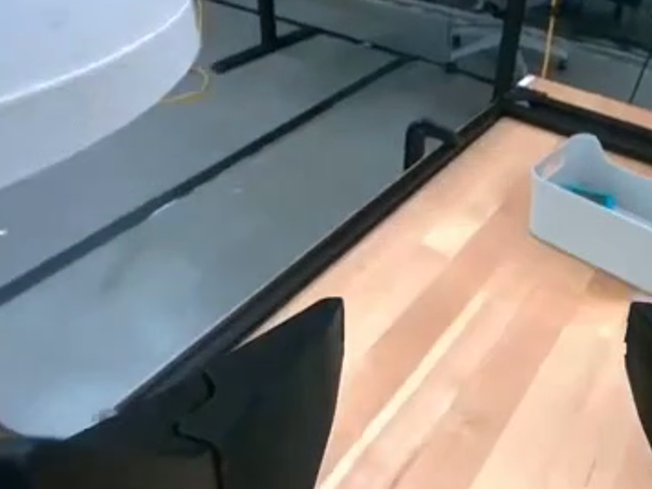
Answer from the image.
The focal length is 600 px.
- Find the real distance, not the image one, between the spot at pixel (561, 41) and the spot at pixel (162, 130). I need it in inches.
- 91.0 in
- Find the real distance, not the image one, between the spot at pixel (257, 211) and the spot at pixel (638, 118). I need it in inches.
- 57.5 in
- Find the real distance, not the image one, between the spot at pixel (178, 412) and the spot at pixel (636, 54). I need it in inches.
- 148.5 in
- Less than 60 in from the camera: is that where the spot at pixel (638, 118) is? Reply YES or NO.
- YES
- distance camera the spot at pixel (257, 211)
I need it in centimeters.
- 214.7 cm
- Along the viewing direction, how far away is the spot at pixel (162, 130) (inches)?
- 102.0 in
